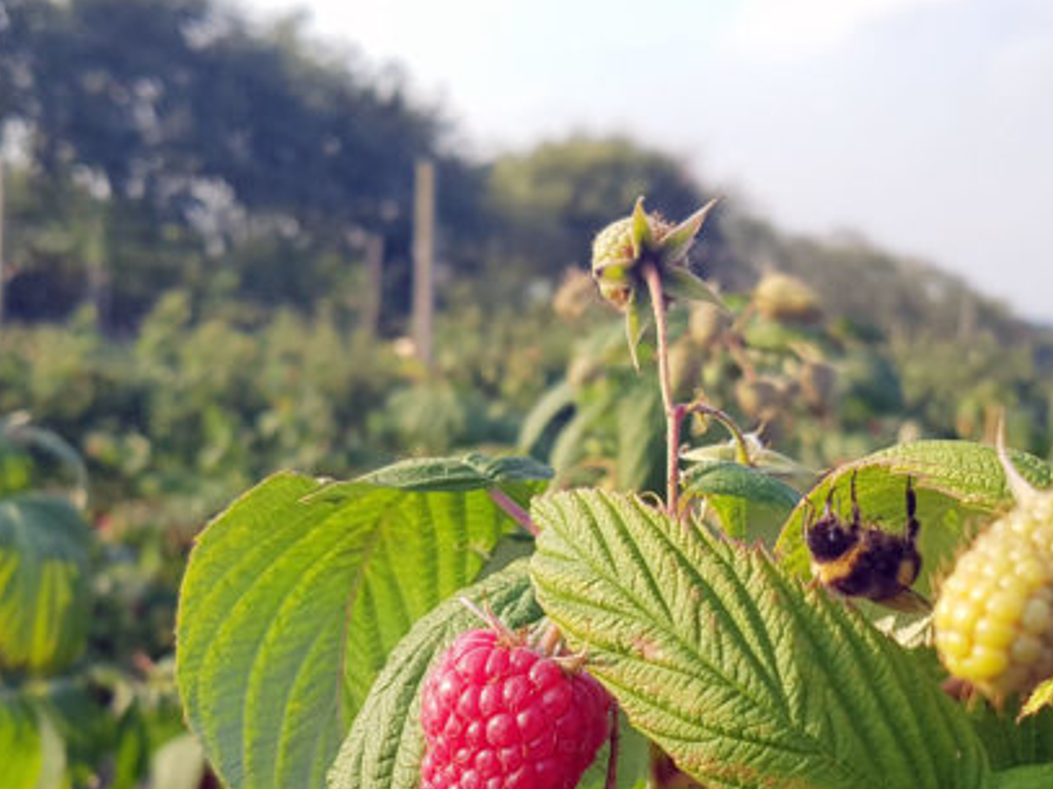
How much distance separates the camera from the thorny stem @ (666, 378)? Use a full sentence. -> From the viewpoint of this photo, the thorny stem @ (666, 378) is 19.1 cm away.
